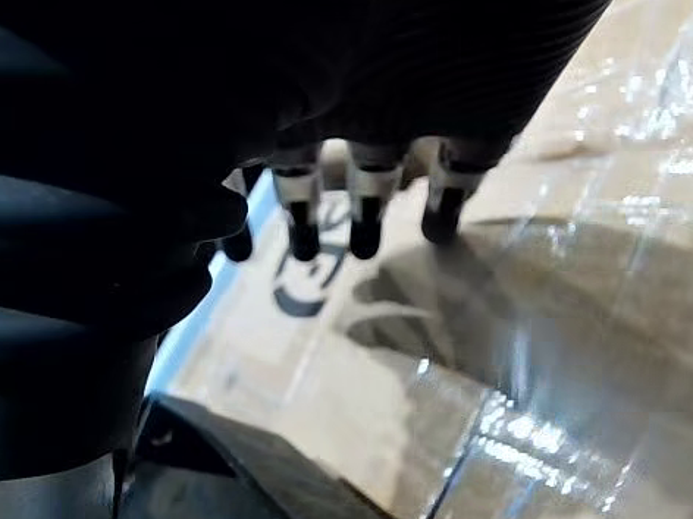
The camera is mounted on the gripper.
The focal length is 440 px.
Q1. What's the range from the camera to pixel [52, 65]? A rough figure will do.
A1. 41 millimetres

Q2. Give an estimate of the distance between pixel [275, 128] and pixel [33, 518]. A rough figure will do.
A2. 71 millimetres

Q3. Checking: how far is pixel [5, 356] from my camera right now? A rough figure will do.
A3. 45 millimetres

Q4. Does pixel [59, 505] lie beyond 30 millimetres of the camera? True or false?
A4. true

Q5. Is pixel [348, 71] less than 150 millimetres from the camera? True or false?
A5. true

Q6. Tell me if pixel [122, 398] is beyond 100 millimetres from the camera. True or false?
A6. false

